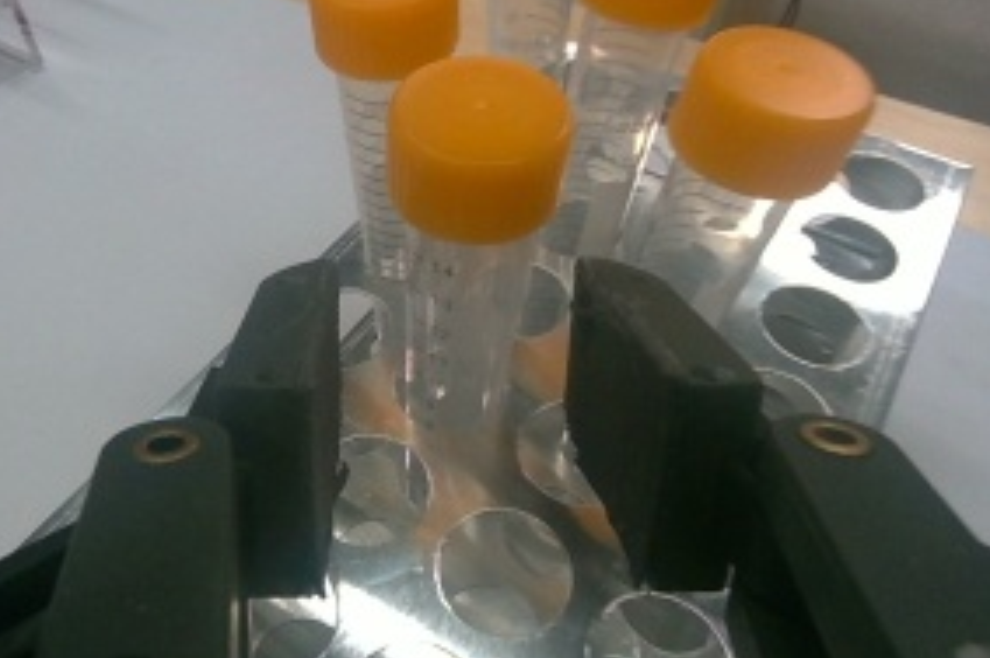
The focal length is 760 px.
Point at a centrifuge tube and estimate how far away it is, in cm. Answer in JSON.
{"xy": [774, 103], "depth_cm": 8.5}
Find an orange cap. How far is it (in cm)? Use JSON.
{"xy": [481, 113], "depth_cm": 8.1}
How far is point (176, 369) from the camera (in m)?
0.224
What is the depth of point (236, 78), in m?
0.317
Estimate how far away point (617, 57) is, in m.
0.119
